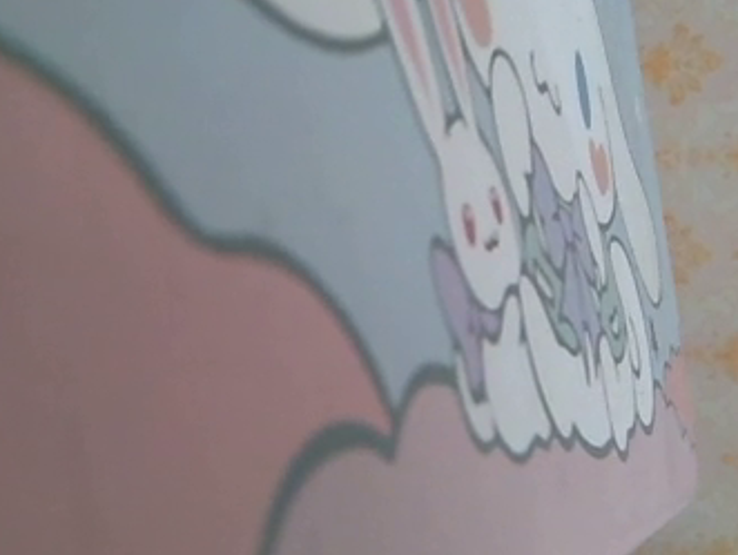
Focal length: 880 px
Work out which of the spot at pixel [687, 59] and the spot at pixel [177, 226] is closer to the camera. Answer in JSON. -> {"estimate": "spot at pixel [177, 226]"}
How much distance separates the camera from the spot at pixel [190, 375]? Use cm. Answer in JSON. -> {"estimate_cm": 4.9}
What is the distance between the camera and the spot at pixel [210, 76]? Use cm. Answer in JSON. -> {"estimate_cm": 5.4}
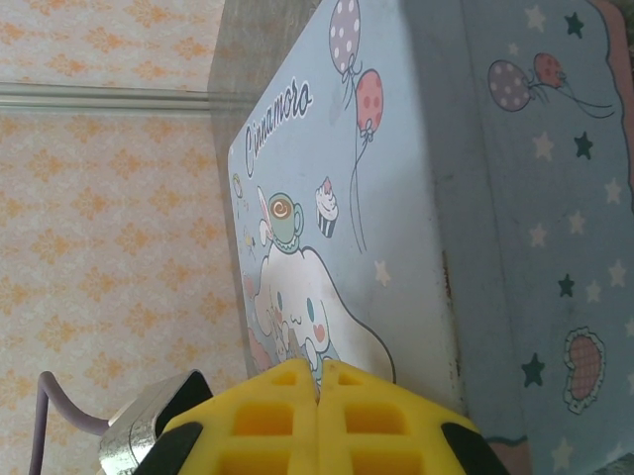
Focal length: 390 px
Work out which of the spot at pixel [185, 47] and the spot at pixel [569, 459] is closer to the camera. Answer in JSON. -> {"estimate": "spot at pixel [569, 459]"}
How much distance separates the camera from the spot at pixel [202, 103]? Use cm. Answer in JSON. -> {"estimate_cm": 75.6}
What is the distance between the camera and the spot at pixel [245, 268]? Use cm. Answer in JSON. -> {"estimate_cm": 20.0}
